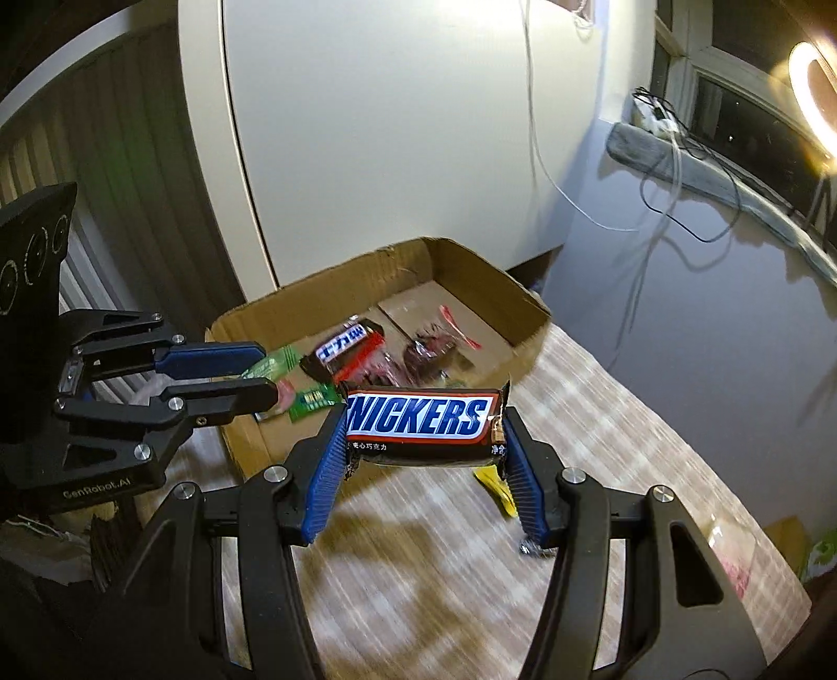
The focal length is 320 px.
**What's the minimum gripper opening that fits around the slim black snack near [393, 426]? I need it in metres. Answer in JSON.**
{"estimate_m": 0.026}

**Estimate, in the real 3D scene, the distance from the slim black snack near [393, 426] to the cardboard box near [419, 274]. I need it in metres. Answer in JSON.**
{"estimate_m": 0.272}

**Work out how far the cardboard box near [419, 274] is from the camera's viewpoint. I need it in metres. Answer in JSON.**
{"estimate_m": 0.360}

